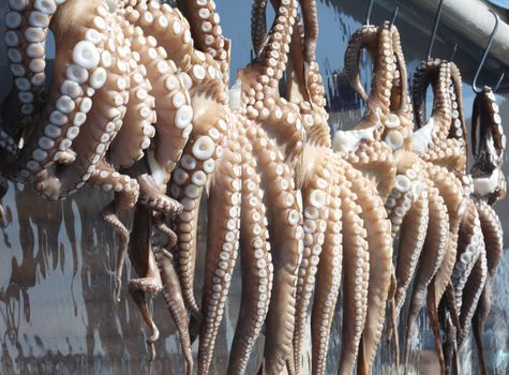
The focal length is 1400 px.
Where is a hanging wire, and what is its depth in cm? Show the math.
Location: (485, 55)
Edges: (476, 93), (497, 14)
Size in the image = √((497 − 476)² + (93 − 14)²) = 82 px
True size ≈ 13.2 cm
Distance = focal length × true size ÷ size in the image = 1400 × 13.2 ÷ 82 = 225.4 cm
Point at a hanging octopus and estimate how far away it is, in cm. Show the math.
Location: (392, 147)
Edges: (370, 28), (395, 343)
Size in the image = √((395 − 370)² + (343 − 28)²) = 316 px
True size ≈ 43.2 cm
Distance = focal length × true size ÷ size in the image = 1400 × 43.2 ÷ 316 = 191.4 cm
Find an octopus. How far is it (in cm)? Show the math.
Location: (408, 166)
Edges: (386, 21), (405, 356)
Size in the image = √((405 − 386)² + (356 − 21)²) = 336 px
True size ≈ 46.5 cm
Distance = focal length × true size ÷ size in the image = 1400 × 46.5 ÷ 336 = 193.8 cm
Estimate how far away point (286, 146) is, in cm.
167.3
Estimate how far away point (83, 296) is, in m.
1.757
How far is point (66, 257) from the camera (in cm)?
173.9
